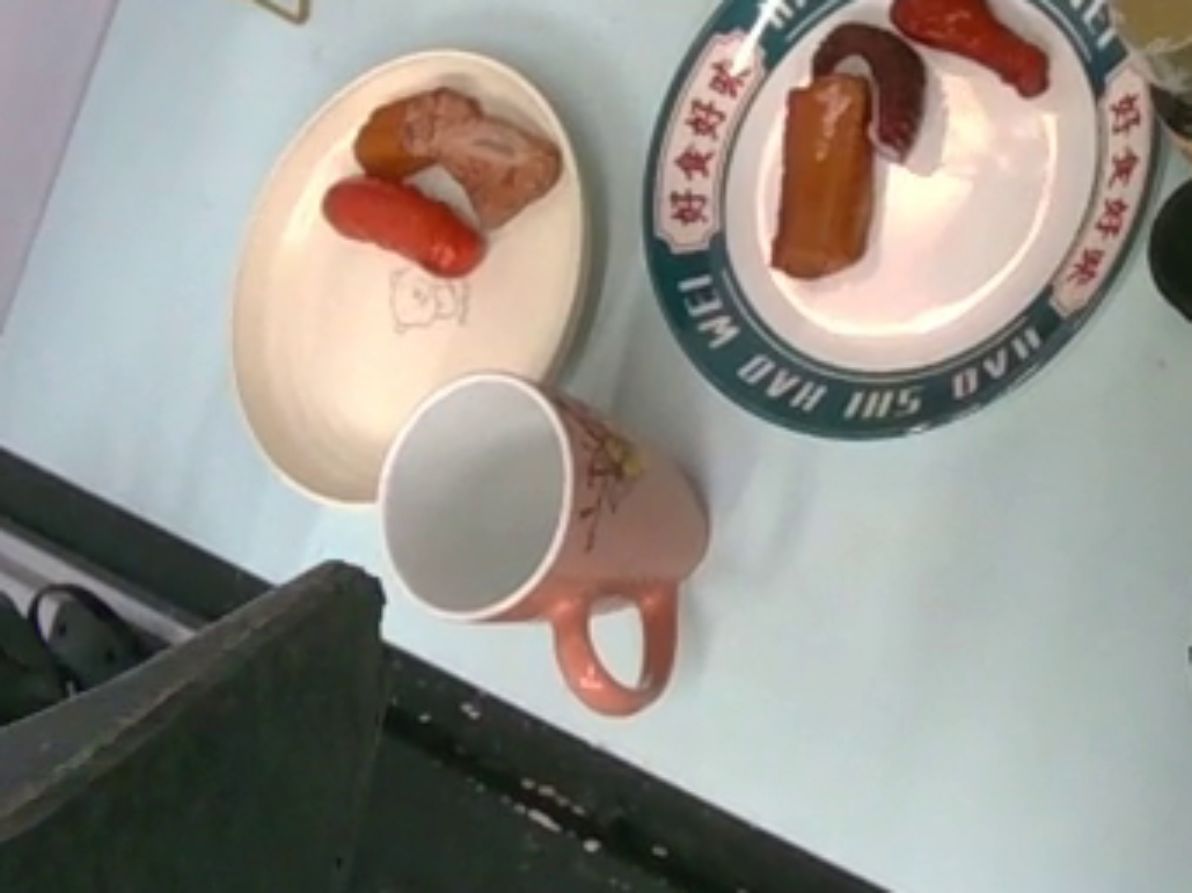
With the mug as reference, answer right or left: where is the plate located at (867,356) in the image?
Right.

Is the mug slimmer than 5 cm? Answer yes or no.
No.

